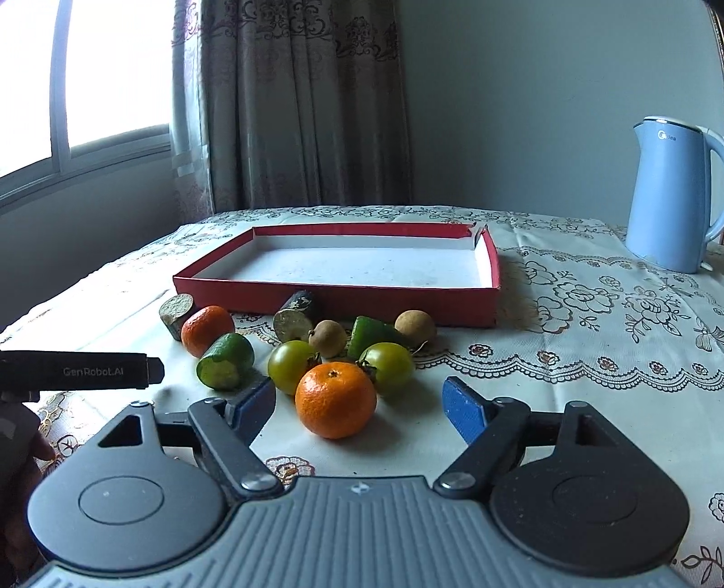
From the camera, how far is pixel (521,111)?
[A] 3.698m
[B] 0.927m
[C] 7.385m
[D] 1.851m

[B] 0.927m

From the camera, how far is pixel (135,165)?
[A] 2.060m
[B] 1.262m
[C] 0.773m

[C] 0.773m

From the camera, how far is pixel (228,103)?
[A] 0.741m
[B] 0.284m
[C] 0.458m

[A] 0.741m

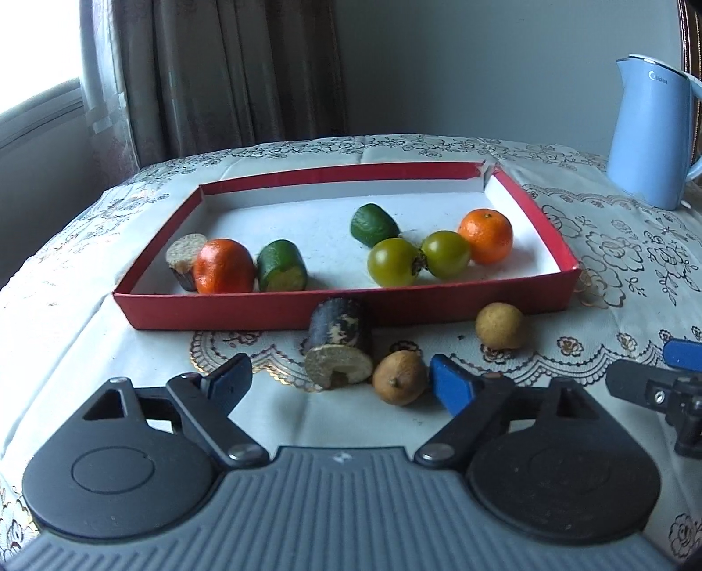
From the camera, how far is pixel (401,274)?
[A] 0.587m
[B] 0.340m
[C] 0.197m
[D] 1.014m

[C] 0.197m

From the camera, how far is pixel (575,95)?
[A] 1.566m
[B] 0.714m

[B] 0.714m

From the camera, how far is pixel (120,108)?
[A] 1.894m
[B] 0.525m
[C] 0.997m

[B] 0.525m

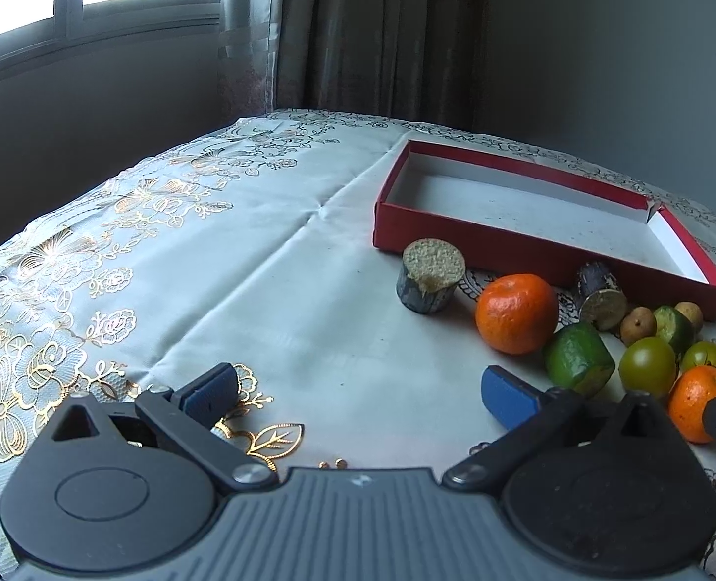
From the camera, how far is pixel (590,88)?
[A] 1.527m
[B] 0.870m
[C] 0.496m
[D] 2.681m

[B] 0.870m

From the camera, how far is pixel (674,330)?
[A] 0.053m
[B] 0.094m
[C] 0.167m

[C] 0.167m

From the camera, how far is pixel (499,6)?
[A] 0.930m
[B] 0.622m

[A] 0.930m

